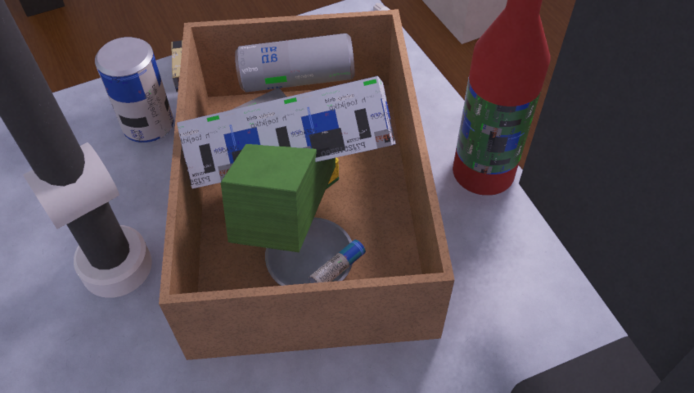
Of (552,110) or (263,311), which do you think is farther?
(263,311)

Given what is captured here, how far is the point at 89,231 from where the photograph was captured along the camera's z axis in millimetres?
650

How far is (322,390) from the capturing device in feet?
2.170

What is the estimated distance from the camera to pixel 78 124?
87.9cm

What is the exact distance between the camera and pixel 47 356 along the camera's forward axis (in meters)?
0.686

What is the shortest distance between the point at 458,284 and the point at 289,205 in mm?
225

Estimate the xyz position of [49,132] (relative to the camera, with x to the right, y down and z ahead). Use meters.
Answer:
(-0.247, -0.053, 0.560)

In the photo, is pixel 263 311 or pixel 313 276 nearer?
pixel 263 311

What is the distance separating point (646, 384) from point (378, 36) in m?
0.495

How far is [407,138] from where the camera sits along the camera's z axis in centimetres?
77.2

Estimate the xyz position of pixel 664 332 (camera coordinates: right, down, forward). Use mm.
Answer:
(240, 103, 511)

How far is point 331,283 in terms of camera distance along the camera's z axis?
0.596 meters

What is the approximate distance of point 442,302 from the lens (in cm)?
63.0

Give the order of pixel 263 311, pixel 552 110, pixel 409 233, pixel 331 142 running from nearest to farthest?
1. pixel 552 110
2. pixel 263 311
3. pixel 331 142
4. pixel 409 233

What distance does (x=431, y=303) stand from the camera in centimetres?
62.9

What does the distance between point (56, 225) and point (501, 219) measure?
47.4 cm

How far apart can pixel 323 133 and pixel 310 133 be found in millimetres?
13

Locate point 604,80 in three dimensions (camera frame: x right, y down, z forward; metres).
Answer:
(0.184, -0.083, 0.483)

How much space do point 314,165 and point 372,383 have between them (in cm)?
22.2

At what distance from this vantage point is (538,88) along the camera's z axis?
678mm

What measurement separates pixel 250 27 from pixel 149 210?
0.823 ft

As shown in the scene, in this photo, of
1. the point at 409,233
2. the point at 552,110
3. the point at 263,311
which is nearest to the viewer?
the point at 552,110
